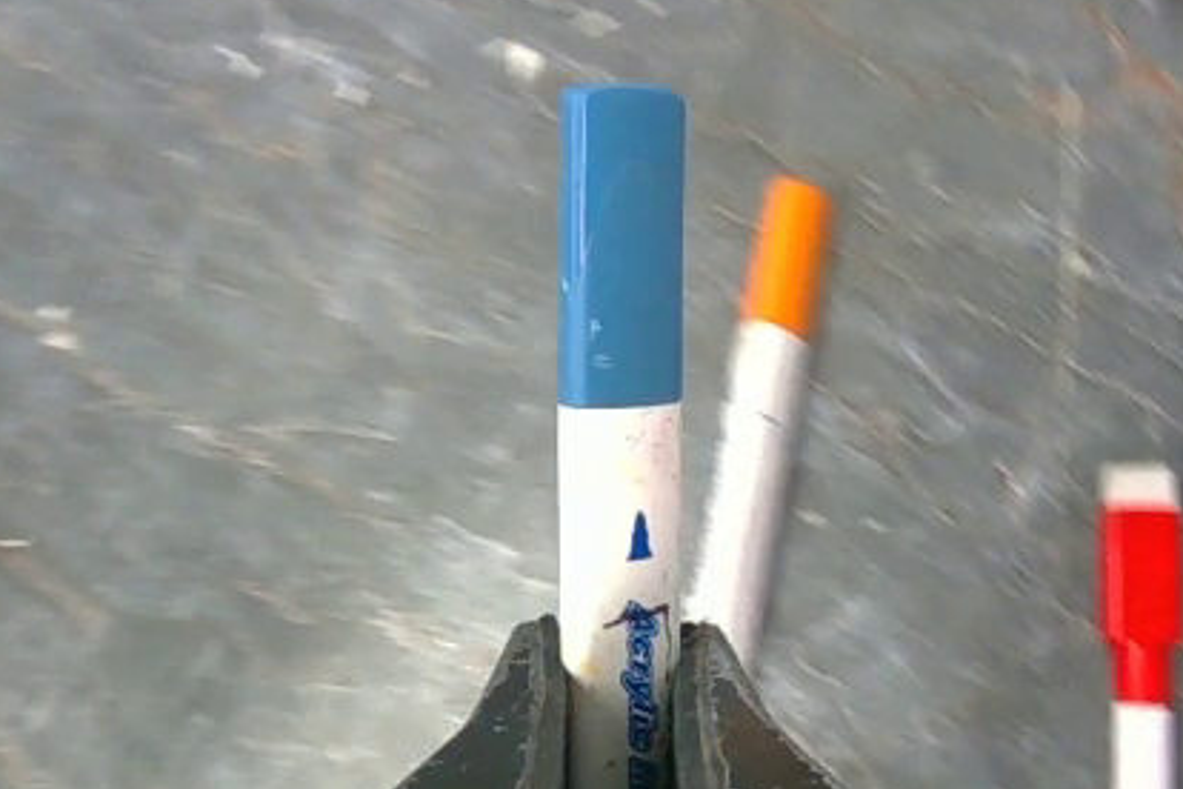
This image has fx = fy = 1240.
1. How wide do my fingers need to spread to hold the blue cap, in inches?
0.5 inches.
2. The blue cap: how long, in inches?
1.2 inches.
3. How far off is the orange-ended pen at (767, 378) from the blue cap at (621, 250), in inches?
4.7 inches.
